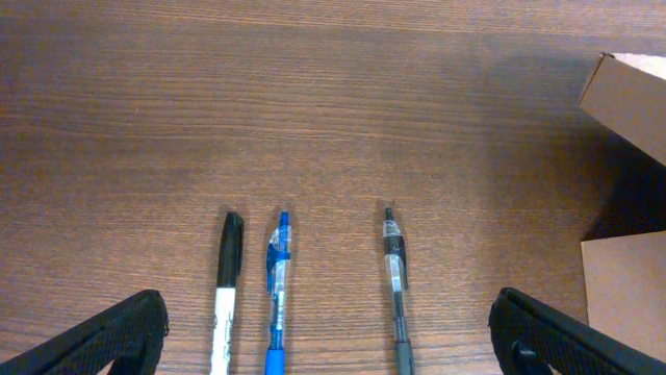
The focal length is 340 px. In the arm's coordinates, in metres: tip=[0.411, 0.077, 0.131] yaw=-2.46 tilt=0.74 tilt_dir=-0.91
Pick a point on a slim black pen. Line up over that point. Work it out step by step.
Slim black pen: pixel (394, 281)
Spot straight below the gripper: (328, 295)
Gap right in the picture ≈ 0.045 m
Gap up in the picture ≈ 0.009 m
Picture right, in the arm's axes = (cos(yaw), sin(yaw)) = (cos(-2.46), sin(-2.46)) = (-0.777, -0.630)
Picture up, in the arm's axes = (-sin(yaw), cos(yaw)) = (0.630, -0.777)
Move = gap right × picture right + gap up × picture up = 0.045 × (-0.777, -0.630) + 0.009 × (0.630, -0.777) = (-0.029, -0.035) m
Goal = tip + move = (0.411, 0.077) + (-0.029, -0.035) = (0.382, 0.042) m
Distance to move = √((-0.029)² + (-0.035)²) = 0.045 m
Lined up already (within 0.02 m)? 0.045 ≥ 0.02, so no
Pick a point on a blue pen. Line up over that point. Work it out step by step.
Blue pen: pixel (278, 292)
Spot straight below the gripper: (328, 295)
Gap right in the picture ≈ -0.034 m
Gap up in the picture ≈ 0.001 m
Picture right, in the arm's axes = (cos(yaw), sin(yaw)) = (cos(-2.46), sin(-2.46)) = (-0.777, -0.630)
Picture up, in the arm's axes = (-sin(yaw), cos(yaw)) = (0.630, -0.777)
Move = gap right × picture right + gap up × picture up = -0.034 × (-0.777, -0.630) + 0.001 × (0.630, -0.777) = (0.027, 0.021) m
Goal = tip + move = (0.411, 0.077) + (0.027, 0.021) = (0.438, 0.098) m
Distance to move = √(0.027² + 0.021²) = 0.034 m
Lined up already (within 0.02 m)? 0.034 ≥ 0.02, so no
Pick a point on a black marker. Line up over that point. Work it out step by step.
Black marker: pixel (226, 292)
Spot straight below the gripper: (328, 295)
Gap right in the picture ≈ -0.066 m
Gap up in the picture ≈ 0.002 m
Picture right, in the arm's axes = (cos(yaw), sin(yaw)) = (cos(-2.46), sin(-2.46)) = (-0.777, -0.630)
Picture up, in the arm's axes = (-sin(yaw), cos(yaw)) = (0.630, -0.777)
Move = gap right × picture right + gap up × picture up = -0.066 × (-0.777, -0.630) + 0.002 × (0.630, -0.777) = (0.053, 0.040) m
Goal = tip + move = (0.411, 0.077) + (0.053, 0.040) = (0.464, 0.117) m
Distance to move = √(0.053² + 0.040²) = 0.066 m
Lined up already (within 0.02 m)? 0.066 ≥ 0.02, so no
